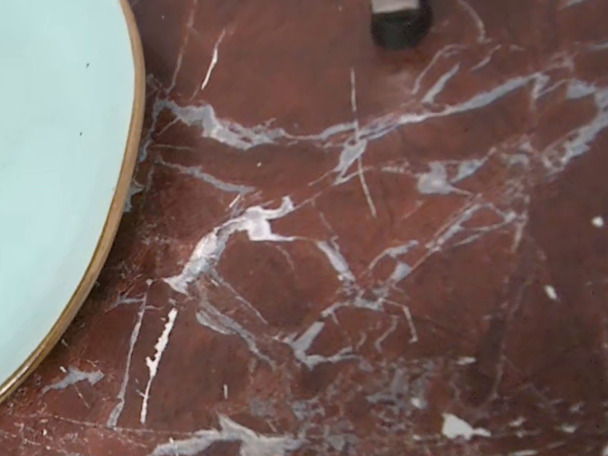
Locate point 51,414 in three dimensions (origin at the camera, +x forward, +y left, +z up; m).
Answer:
(0.174, 0.078, -0.054)

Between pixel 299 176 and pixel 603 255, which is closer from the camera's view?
pixel 603 255

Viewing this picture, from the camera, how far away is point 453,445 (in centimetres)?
15.5

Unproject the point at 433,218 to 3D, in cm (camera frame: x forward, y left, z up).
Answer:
(17.6, -3.1, 0.1)

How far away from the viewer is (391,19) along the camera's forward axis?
18.9 cm

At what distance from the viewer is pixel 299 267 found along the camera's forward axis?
177mm

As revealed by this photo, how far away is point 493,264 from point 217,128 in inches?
3.42

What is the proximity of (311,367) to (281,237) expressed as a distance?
0.036 meters

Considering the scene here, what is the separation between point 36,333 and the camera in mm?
167

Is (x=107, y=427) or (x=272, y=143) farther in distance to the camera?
(x=272, y=143)

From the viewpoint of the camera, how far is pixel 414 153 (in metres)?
0.183

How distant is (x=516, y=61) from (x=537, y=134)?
0.021 meters

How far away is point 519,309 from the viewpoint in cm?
16.4

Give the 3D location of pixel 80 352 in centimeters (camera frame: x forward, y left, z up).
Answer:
(18.0, 7.0, -3.6)

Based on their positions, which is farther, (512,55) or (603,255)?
(512,55)

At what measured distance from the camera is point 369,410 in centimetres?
16.0

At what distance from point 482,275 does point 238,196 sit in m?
0.068

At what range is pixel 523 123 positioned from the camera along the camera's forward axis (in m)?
0.181

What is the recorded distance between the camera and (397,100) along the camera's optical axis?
190mm

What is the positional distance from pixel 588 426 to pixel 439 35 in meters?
0.103
